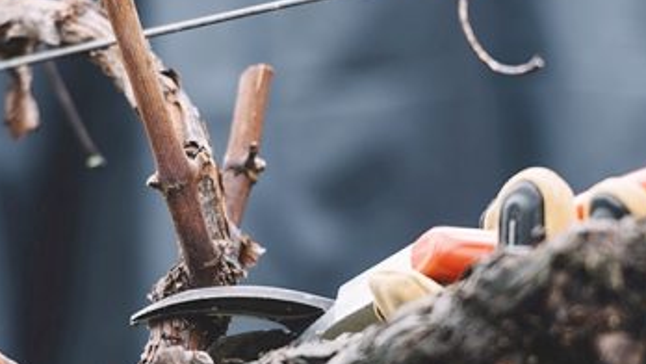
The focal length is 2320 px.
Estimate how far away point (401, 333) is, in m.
0.557
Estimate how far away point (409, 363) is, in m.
0.554
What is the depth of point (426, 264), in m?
0.602
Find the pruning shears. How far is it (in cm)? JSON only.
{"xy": [442, 251], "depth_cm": 59.9}
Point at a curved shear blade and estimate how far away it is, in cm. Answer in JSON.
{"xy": [238, 305], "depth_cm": 64.0}
